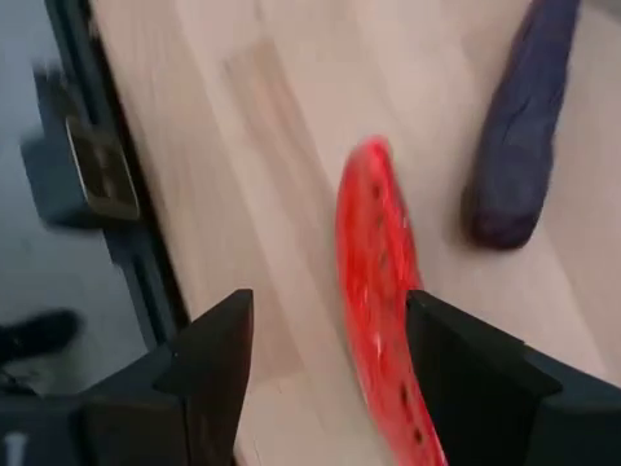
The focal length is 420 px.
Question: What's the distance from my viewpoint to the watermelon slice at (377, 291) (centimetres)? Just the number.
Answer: 18

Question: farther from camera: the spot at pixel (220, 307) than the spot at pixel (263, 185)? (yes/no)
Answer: no

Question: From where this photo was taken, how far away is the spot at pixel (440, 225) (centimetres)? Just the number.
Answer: 22

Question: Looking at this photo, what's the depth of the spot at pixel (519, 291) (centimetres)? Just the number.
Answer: 22

